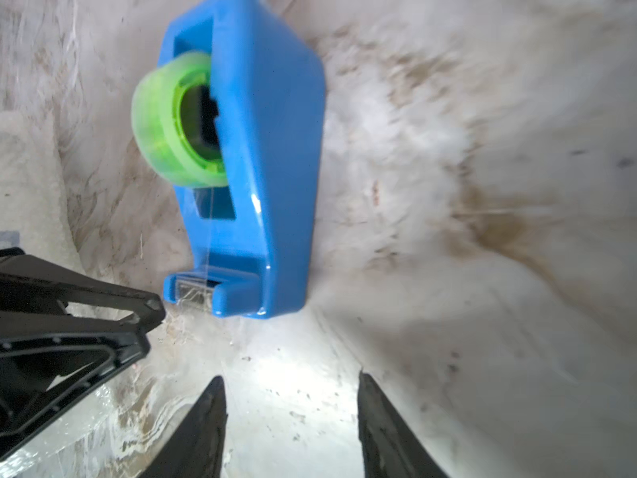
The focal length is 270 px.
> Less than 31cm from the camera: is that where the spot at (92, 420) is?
Yes
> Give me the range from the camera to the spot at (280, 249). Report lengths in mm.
About 105mm
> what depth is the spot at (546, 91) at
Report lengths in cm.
About 9.0cm
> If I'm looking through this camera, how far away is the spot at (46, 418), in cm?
About 10.7cm
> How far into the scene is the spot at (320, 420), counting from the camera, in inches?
About 4.8in
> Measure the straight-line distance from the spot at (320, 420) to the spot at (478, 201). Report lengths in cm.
About 10.7cm
